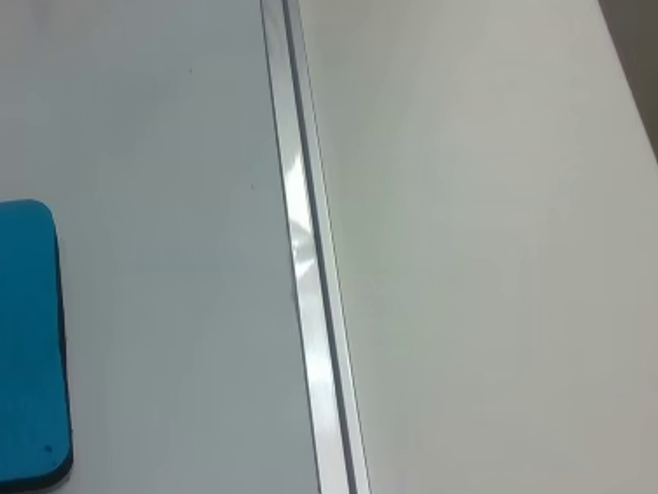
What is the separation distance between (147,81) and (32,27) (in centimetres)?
6.2

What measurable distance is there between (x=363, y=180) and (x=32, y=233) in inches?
5.70

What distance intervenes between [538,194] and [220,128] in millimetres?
141

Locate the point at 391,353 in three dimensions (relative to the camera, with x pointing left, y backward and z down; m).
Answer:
(-0.024, -0.410, 0.041)

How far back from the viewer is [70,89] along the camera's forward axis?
1.508 ft

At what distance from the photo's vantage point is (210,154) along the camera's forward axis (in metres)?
0.450

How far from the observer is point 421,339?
0.415 m

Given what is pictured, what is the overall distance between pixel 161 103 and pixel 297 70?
6.6 cm

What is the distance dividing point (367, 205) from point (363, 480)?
0.410 ft

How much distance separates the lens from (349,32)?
1.684 ft

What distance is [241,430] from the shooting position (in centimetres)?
38.1

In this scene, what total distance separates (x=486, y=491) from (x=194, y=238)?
0.149 meters

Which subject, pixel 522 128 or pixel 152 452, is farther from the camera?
pixel 522 128

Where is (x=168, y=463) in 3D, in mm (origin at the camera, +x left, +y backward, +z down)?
(57, -370, 77)

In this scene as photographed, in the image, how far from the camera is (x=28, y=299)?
38.4cm

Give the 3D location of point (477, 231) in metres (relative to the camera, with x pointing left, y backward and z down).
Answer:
(-0.062, -0.449, -0.007)

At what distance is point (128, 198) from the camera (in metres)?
0.432

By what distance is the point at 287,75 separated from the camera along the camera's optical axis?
48.2 centimetres

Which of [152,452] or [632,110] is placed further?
[632,110]

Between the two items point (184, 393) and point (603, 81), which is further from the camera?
point (603, 81)

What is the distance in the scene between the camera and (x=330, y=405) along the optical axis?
39.3 centimetres
